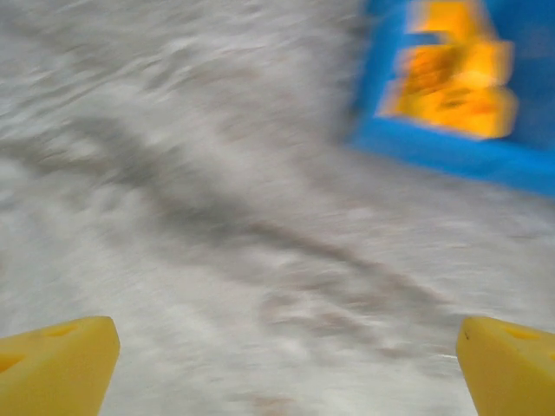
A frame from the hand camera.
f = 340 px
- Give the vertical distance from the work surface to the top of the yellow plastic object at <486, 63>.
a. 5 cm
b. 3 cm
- a. 5 cm
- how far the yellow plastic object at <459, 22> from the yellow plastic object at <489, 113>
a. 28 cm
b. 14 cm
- b. 14 cm
